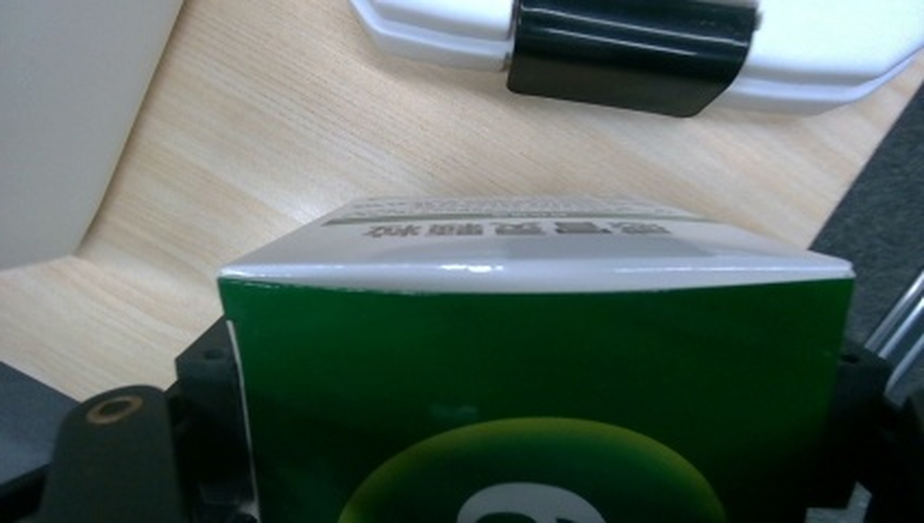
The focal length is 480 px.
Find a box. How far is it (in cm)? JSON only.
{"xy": [528, 358], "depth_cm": 5.5}
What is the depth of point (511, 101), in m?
0.165
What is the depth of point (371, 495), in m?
0.060
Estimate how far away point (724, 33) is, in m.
0.135
